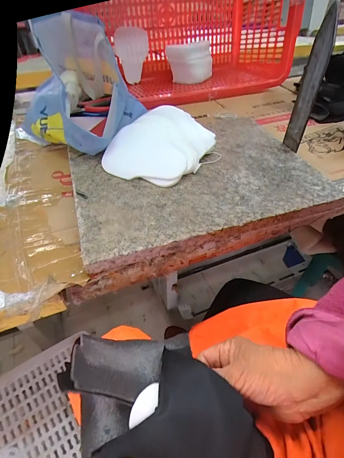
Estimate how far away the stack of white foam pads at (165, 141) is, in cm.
47.4
